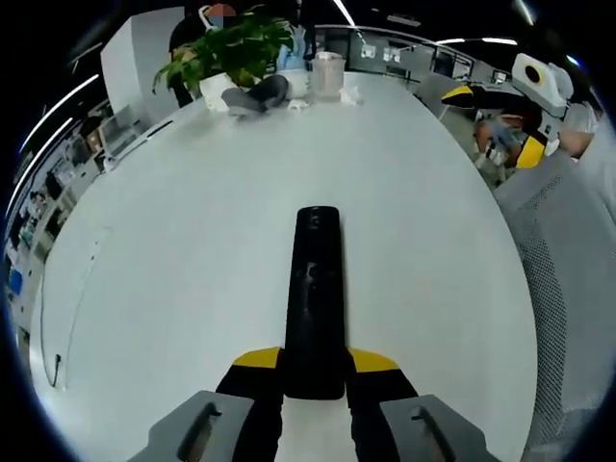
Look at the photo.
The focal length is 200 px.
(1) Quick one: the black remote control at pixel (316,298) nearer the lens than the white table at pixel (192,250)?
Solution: Yes
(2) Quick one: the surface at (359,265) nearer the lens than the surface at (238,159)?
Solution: Yes
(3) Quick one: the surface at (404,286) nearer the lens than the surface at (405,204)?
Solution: Yes
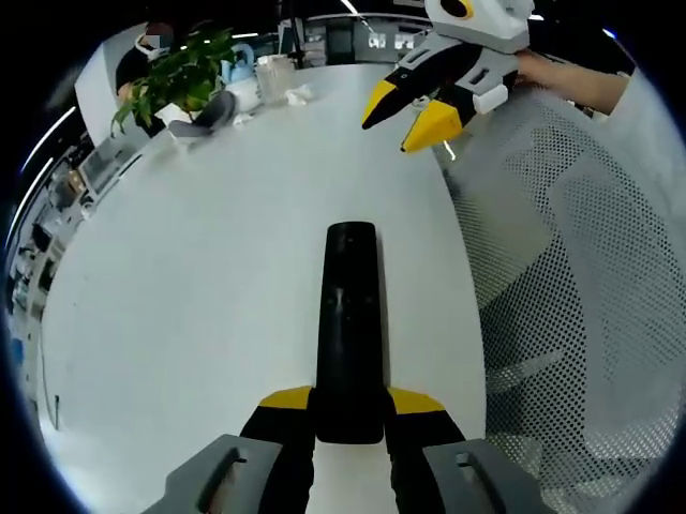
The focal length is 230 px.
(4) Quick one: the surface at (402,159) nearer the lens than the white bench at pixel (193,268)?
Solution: No
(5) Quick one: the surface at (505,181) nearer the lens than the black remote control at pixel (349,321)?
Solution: No
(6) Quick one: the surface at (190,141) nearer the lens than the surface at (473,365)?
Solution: No
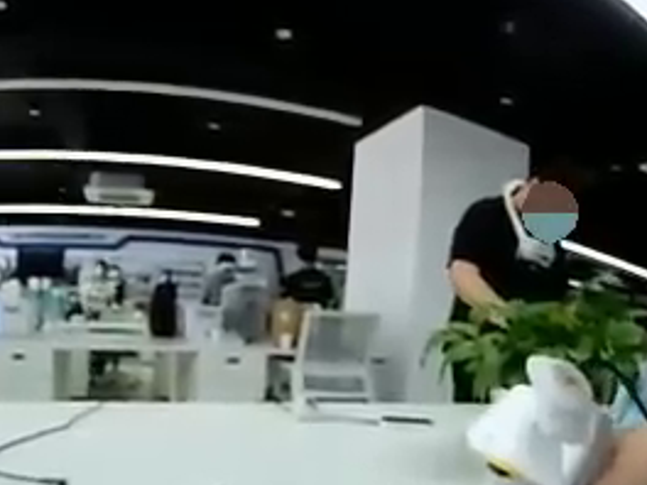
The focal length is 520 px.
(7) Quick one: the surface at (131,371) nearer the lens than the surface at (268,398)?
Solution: No
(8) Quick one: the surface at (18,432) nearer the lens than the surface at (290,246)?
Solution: Yes
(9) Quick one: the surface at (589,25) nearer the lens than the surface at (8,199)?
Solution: Yes
